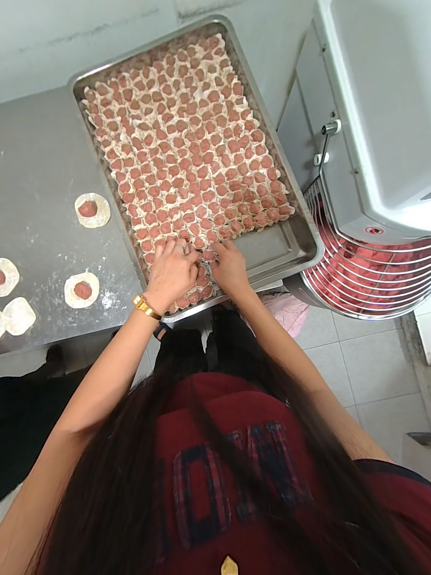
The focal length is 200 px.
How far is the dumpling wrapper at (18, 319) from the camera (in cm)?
48.2
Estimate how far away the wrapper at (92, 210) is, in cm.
47.6
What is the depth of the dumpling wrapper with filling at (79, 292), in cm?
47.1
